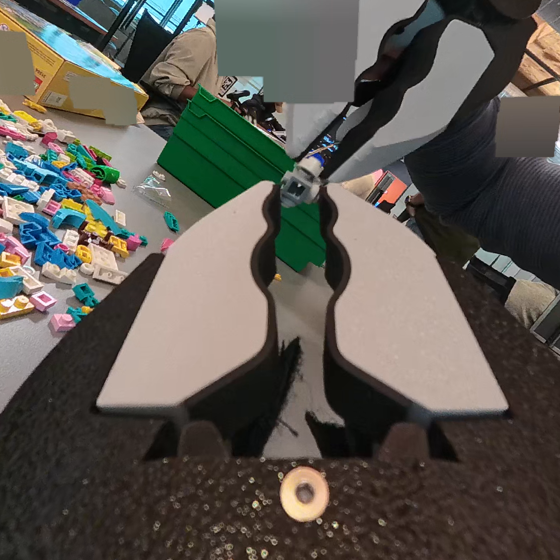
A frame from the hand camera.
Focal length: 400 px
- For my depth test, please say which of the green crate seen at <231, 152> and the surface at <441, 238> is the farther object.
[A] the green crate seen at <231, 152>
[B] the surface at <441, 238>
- B
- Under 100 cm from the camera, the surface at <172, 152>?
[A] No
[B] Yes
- B
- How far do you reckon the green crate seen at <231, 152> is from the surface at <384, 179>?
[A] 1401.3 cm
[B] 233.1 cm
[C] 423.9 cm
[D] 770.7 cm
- C
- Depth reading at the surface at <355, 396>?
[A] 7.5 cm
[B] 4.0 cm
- A
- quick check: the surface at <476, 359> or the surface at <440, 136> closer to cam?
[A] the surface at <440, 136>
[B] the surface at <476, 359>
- B
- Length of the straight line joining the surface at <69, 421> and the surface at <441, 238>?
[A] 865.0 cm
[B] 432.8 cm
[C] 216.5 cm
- C
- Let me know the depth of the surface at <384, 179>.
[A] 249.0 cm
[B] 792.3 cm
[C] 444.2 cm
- C
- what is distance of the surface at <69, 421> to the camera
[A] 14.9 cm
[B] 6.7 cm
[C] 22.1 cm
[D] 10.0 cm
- B
